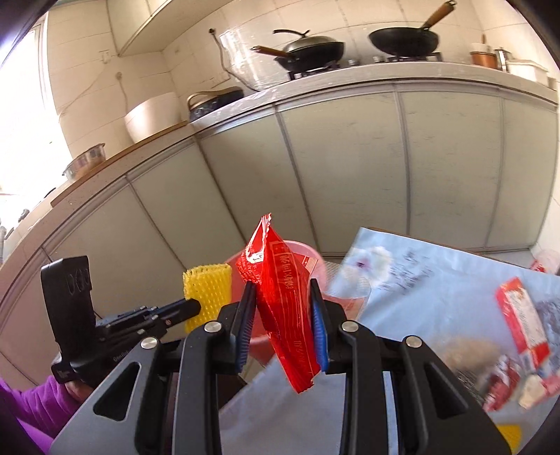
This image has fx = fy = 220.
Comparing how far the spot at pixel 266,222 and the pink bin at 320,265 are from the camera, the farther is the pink bin at 320,265.
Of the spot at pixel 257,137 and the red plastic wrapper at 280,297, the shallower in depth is the red plastic wrapper at 280,297.
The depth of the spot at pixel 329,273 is 32.1 cm.
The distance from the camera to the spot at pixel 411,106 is 47.8 cm.
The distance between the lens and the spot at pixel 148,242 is 62.9 cm.
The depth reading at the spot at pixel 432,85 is 40.4 cm.
